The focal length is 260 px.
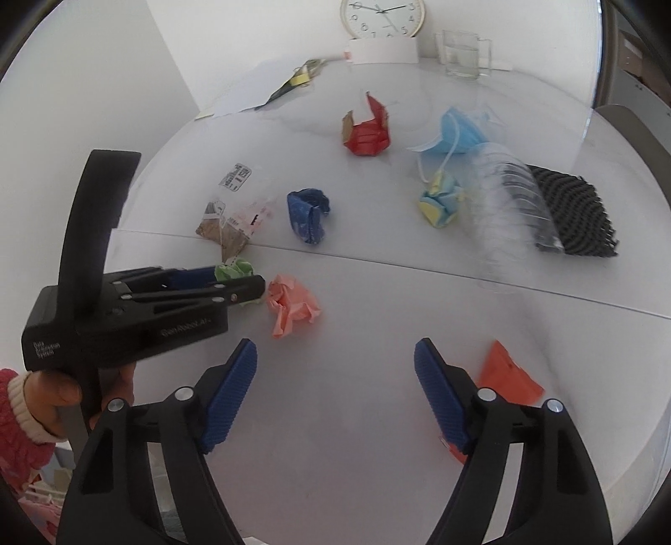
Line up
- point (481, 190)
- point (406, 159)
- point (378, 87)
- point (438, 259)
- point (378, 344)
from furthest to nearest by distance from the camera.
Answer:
point (378, 87)
point (406, 159)
point (481, 190)
point (438, 259)
point (378, 344)

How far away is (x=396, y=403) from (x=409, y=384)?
1.5 cm

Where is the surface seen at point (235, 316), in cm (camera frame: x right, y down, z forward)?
(-8.7, 3.5, 21.1)

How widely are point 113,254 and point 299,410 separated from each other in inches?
16.62

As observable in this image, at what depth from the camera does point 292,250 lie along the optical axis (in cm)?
23.4

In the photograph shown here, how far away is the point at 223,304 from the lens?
12.9 centimetres

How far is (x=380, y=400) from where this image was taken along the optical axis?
0.505 feet

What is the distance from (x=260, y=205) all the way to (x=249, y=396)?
0.540 ft

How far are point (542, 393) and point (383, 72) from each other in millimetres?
693

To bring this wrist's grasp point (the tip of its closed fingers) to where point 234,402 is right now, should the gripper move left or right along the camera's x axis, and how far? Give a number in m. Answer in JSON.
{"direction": "left", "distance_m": 0.039}

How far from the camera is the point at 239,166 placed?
8.72 inches

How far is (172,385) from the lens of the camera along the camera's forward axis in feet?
0.614

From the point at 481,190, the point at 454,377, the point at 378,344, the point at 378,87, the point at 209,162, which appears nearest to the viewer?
the point at 454,377

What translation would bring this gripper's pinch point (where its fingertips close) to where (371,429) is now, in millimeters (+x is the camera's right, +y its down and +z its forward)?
(22, 62, 16)

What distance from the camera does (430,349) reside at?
0.101 m

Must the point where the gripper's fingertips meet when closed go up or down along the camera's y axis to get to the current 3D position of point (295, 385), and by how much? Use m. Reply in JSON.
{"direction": "down", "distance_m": 0.041}

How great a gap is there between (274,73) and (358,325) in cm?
70.2

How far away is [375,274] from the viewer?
0.203 m

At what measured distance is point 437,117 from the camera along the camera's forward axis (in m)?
0.318

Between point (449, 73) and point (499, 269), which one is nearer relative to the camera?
point (499, 269)

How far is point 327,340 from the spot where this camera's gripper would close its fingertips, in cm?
5.6

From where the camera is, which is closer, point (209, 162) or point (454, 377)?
point (454, 377)

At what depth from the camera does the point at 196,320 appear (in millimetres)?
115

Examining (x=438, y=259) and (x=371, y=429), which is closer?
(x=371, y=429)

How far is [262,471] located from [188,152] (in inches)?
22.67

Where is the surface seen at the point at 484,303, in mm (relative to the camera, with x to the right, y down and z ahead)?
(112, 20, 170)

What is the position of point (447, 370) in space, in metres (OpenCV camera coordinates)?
(0.042, 0.035, 0.085)
